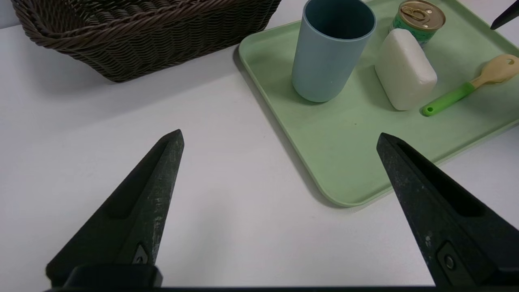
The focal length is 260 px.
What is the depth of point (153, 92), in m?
0.331
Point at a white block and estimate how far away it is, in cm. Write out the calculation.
Position in the image: (406, 73)
Edges: (385, 39), (420, 100)
Apparent size = sqrt((420 - 385)^2 + (100 - 39)^2) = 70 px
Actual size ≈ 8.6 cm
Distance from the camera = focal length * actual size / apparent size = 260 * 8.6 / 70 = 31.9 cm
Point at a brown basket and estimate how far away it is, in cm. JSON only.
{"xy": [132, 37], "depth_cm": 25.9}
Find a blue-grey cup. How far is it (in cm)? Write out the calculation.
Position in the image: (339, 20)
Edges: (297, 43), (360, 55)
Apparent size = sqrt((360 - 297)^2 + (55 - 43)^2) = 64 px
Actual size ≈ 6.4 cm
Distance from the camera = focal length * actual size / apparent size = 260 * 6.4 / 64 = 26.0 cm
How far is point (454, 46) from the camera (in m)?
0.390
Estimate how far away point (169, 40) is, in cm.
30.1
